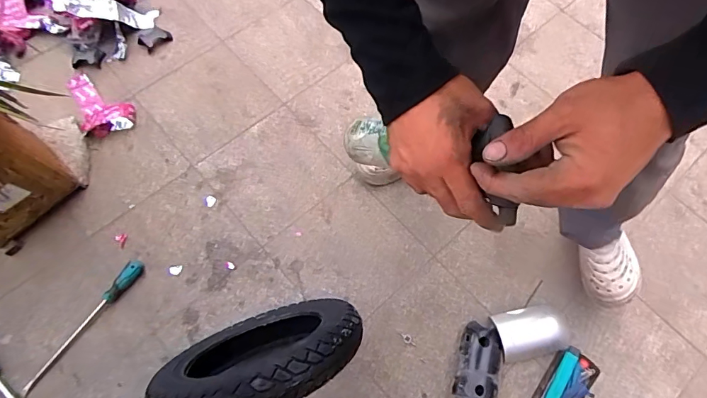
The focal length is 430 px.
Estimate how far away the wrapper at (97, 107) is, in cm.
117.5
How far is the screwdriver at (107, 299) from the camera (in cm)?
94.0
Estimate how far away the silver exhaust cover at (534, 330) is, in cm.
98.1
